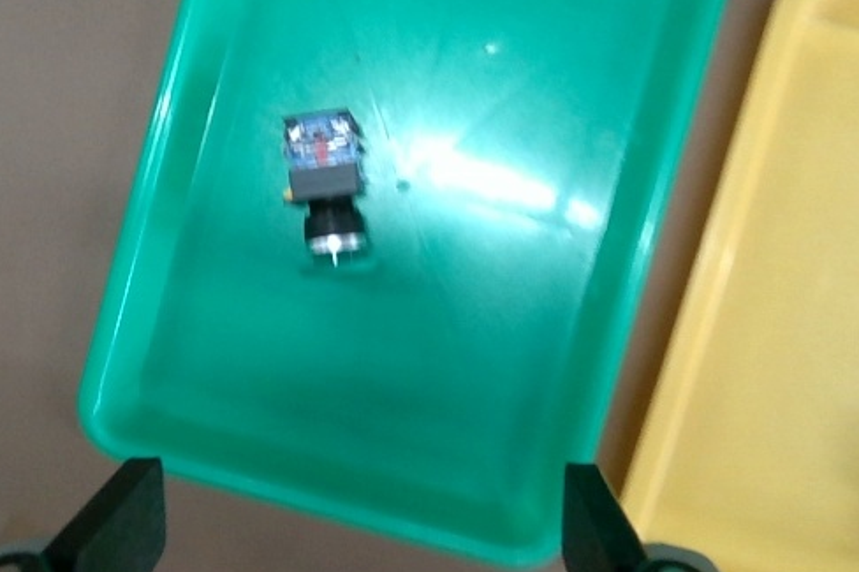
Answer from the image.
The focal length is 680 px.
1. What lateral and vertical jog brings the TCP onto the line toward the green tray at pixel x=506, y=9, in m? Reply in plain English.
0.059 m to the right and 0.151 m up in the end effector's frame.
2. How far does the arm still need to advance before the fingertips are even with the green tray at pixel x=506, y=9, in m? Tell me briefly.
Still 0.202 m.
3. How far is the yellow tray at pixel x=822, y=335 in front of your fingers, counting only the direction they point, in m? Tell me briefly.
Looks like 0.184 m.
4. left or right for the yellow tray at pixel x=822, y=335
Tell me briefly.
Right, that's it.
